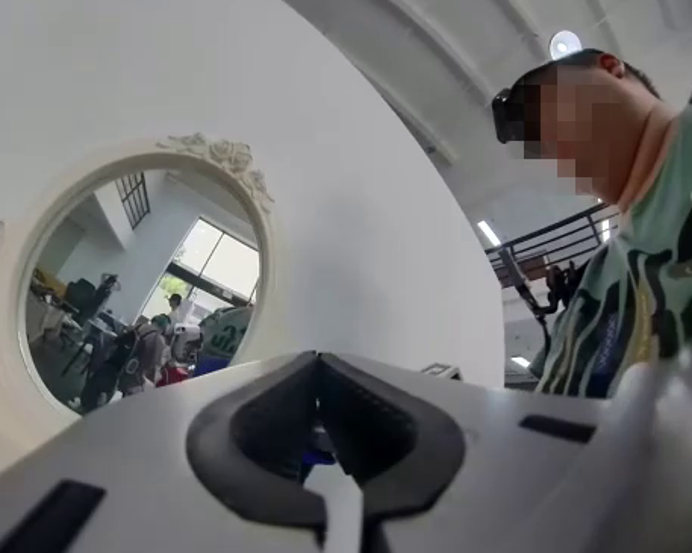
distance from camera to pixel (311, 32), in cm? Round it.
Roughly 98 centimeters

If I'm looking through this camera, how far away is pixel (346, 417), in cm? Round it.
Roughly 10 centimeters

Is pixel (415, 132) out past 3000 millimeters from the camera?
Yes

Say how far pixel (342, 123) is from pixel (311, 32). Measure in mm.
Roughly 962 millimeters

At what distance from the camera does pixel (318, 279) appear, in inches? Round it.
Roughly 22 inches

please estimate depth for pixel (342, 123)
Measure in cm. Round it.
Roughly 83 centimeters

